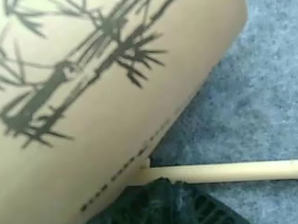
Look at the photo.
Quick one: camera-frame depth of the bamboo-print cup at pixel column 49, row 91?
~8.4 centimeters
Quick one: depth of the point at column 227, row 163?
~13.1 centimeters
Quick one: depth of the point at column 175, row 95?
~10.3 centimeters
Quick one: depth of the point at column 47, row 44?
~8.4 centimeters
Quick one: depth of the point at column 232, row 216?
~10.5 centimeters
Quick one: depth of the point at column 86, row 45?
~8.6 centimeters
